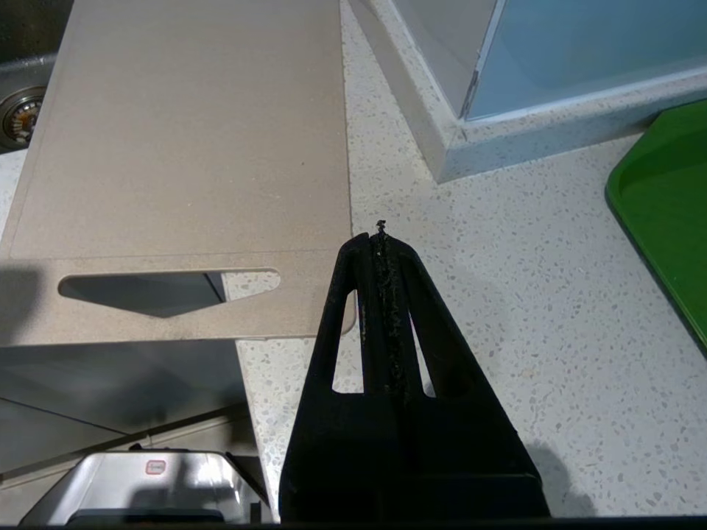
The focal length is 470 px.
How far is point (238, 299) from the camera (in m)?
0.31
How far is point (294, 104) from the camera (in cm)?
40.4
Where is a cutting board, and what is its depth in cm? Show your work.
Location: (182, 146)
Endpoints: (20, 173), (348, 173)
Size in the image = 348 - 20 = 328 px
True size: about 26.4 cm
Distance = focal length * true size / size in the image = 470 * 26.4 / 328 = 37.8 cm
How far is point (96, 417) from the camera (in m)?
0.86
